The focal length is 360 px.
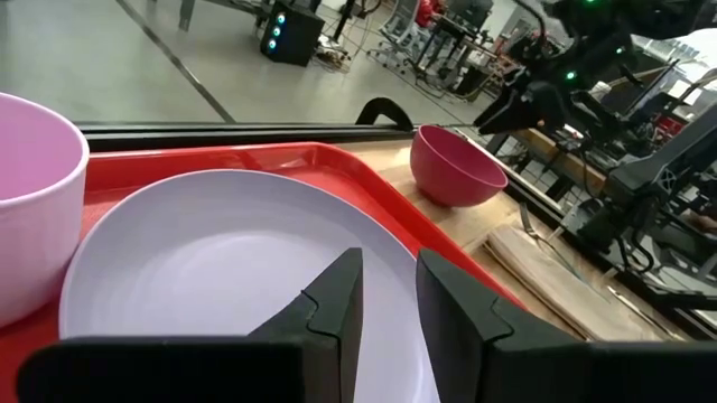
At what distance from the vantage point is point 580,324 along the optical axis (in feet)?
1.45

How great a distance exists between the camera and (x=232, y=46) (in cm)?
338.3

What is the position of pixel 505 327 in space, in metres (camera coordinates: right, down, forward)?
(0.025, 0.021, 0.062)

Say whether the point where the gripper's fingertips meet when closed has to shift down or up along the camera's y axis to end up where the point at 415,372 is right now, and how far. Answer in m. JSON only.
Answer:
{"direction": "down", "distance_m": 0.103}

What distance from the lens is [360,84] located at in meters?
4.26

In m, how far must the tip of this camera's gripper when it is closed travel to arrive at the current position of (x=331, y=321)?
0.05

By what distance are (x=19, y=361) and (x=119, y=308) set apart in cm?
4.5

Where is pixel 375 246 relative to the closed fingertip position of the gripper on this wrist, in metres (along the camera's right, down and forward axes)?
(0.004, 0.021, 0.235)

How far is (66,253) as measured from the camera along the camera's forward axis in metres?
0.18

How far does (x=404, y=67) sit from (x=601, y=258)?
522.4 centimetres

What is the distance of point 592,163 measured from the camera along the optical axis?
1.56 meters

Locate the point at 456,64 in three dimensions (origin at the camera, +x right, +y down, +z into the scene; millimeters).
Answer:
(1384, -2029, 5231)

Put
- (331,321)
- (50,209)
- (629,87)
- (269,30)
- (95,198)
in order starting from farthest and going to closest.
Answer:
1. (269,30)
2. (629,87)
3. (95,198)
4. (50,209)
5. (331,321)

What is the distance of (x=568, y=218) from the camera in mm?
695

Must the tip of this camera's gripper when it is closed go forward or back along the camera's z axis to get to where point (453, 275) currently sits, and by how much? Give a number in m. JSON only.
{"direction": "back", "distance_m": 0.024}

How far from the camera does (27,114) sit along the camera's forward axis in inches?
7.03

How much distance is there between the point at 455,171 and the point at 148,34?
3.20 meters

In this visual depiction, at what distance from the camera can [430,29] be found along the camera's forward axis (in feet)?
16.72

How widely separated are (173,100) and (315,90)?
1.49m

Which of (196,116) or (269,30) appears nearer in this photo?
(196,116)

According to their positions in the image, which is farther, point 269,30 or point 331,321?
point 269,30

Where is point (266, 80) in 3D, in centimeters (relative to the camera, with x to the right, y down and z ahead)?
(-81.4, -107.1, 311.1)

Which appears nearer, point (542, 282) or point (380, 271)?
point (380, 271)

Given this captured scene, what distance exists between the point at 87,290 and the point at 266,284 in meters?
0.12

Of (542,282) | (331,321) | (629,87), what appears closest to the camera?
(331,321)

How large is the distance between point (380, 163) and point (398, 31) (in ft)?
17.33

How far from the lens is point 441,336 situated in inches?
3.21
